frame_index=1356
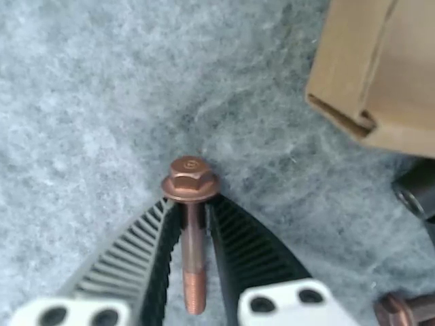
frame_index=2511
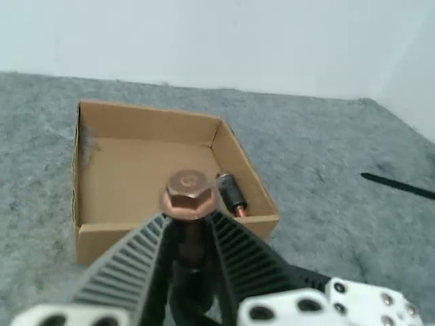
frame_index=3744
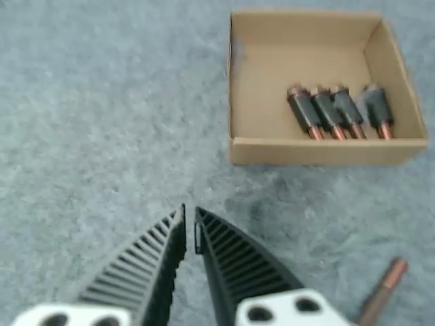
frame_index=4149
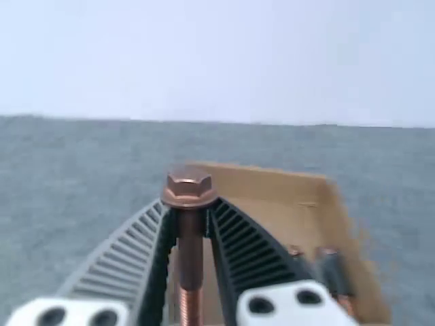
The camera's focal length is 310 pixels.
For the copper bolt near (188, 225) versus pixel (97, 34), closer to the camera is the copper bolt near (188, 225).
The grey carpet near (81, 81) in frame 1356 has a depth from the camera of 10.3 cm.
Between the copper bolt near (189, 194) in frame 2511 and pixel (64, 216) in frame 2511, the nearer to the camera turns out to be the copper bolt near (189, 194) in frame 2511.
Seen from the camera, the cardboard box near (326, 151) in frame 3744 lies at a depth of 23.1 cm.
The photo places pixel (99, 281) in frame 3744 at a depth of 8.6 cm.
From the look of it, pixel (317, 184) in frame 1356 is 11.9 cm from the camera.
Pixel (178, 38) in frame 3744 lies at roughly 30.3 cm from the camera.
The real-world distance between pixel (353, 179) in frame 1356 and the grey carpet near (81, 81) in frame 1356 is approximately 10.4 cm.
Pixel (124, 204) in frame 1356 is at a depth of 12.0 cm.
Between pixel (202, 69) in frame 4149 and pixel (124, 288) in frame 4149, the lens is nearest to pixel (124, 288) in frame 4149.
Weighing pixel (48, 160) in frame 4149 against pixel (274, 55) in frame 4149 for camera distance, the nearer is pixel (48, 160) in frame 4149.
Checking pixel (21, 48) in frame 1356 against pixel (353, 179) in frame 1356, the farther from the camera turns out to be pixel (353, 179) in frame 1356.
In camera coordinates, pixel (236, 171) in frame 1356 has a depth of 11.7 cm.
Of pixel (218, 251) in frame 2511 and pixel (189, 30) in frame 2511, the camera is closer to pixel (218, 251) in frame 2511.
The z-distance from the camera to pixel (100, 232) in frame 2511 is 18.2 cm.
